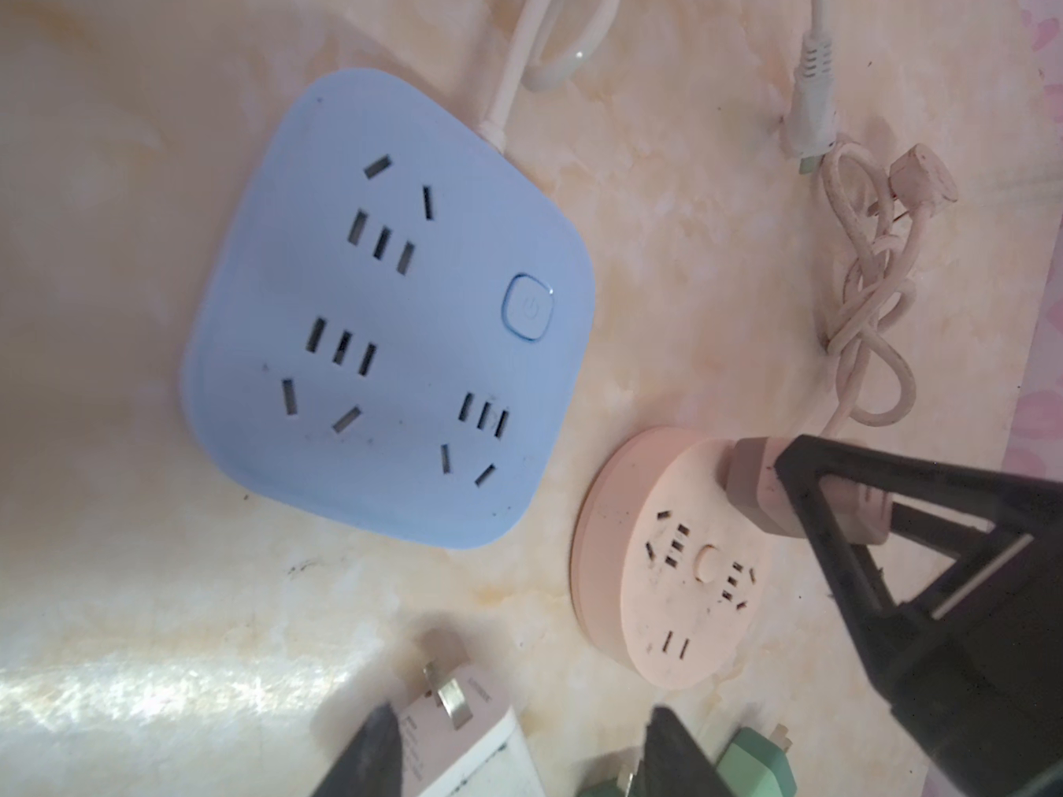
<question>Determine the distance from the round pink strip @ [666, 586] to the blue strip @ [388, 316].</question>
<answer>around 143 mm</answer>
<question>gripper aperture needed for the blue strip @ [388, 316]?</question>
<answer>around 97 mm</answer>
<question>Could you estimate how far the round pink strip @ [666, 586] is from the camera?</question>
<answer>around 205 mm</answer>
